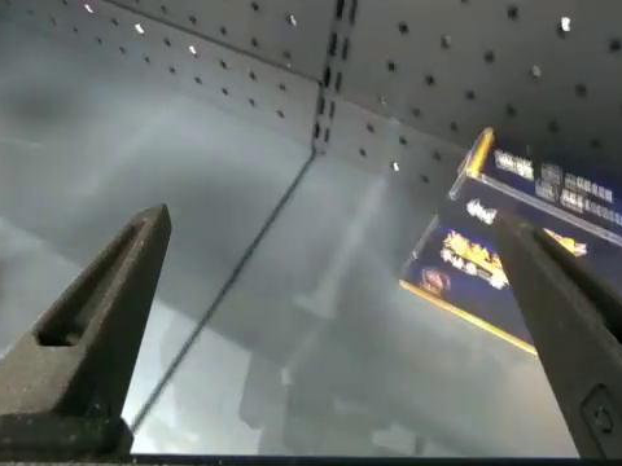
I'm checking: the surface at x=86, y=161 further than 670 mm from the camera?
no
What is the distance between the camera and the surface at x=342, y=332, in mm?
I'd say 253 mm.
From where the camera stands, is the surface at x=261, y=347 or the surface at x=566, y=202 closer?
Should be the surface at x=566, y=202.
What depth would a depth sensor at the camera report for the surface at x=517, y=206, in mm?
It's about 185 mm away.
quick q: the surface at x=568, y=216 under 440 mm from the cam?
yes
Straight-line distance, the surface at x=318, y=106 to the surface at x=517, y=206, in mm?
~165 mm
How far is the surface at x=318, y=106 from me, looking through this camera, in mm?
303 mm.
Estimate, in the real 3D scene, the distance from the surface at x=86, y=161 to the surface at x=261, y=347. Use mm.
Close to 193 mm.
